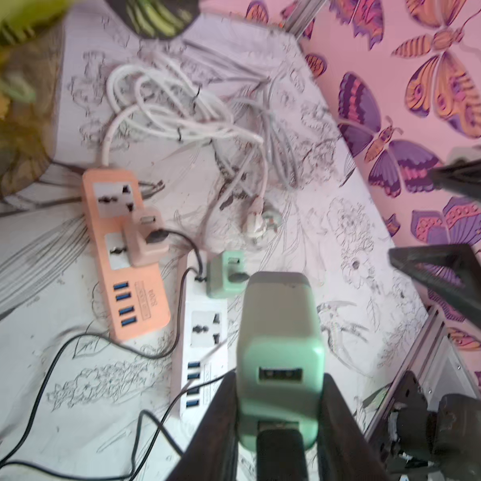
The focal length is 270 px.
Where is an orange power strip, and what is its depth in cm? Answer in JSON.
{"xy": [133, 286], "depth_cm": 25.8}
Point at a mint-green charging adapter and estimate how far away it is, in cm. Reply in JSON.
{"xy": [280, 348], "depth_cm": 7.4}
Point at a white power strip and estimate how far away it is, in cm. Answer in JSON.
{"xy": [200, 361], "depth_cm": 27.3}
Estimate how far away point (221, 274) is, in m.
0.271
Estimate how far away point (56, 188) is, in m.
0.271
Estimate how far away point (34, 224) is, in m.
0.252
